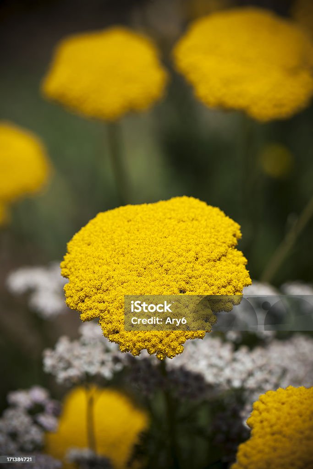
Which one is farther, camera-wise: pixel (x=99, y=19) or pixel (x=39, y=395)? Pixel (x=99, y=19)
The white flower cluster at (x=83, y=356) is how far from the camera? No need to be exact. 429 mm
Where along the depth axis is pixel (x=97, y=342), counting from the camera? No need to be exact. 435 mm
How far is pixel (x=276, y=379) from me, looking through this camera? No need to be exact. 428 mm
